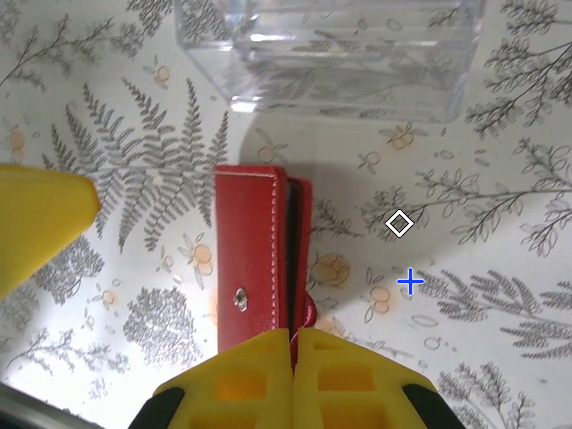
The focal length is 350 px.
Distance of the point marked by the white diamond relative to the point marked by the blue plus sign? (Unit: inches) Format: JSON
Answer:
{"answer_in": 1.1}
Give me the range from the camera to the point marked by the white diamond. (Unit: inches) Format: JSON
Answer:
{"answer_in": 6.2}
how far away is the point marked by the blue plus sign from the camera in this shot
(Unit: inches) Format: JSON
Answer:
{"answer_in": 6.3}
